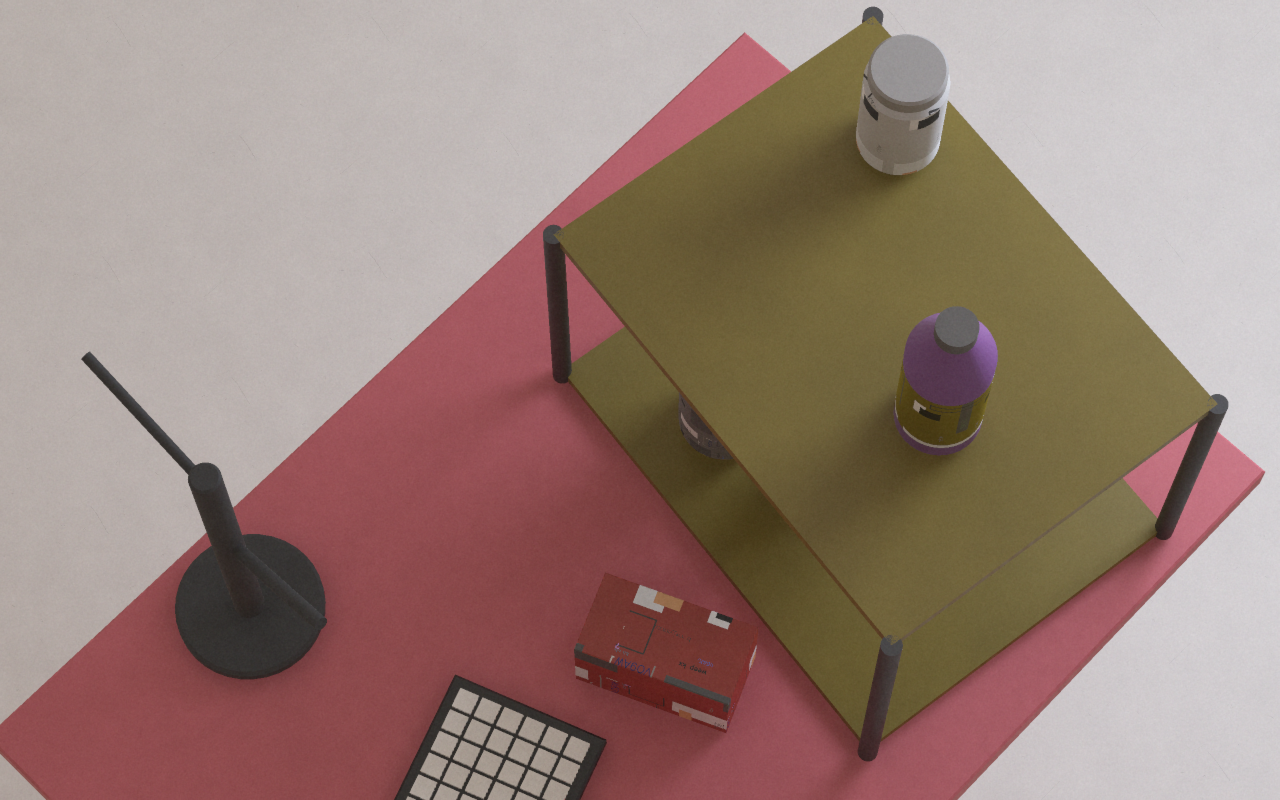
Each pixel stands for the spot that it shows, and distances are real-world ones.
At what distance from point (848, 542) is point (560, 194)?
1.505m

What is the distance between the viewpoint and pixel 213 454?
143.98 inches

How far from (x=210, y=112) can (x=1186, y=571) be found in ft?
4.057

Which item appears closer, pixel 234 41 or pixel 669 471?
pixel 669 471

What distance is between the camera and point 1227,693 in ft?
11.648

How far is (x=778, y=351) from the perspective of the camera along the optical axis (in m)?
2.384

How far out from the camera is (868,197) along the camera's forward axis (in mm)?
2430

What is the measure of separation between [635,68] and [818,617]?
54.34 inches

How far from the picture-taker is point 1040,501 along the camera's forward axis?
2.340 meters

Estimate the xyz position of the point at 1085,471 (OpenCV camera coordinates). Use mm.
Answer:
(319, 51, 2348)

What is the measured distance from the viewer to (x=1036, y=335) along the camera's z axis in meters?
2.388

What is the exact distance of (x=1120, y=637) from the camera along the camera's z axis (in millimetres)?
3574

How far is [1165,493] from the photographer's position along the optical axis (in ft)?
8.634

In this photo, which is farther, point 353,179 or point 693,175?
point 353,179

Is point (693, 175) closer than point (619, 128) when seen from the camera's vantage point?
Yes

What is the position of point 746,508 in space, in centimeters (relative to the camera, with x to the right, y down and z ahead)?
(8.5, 8.7, 261.7)

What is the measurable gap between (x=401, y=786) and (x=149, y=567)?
114.1 cm
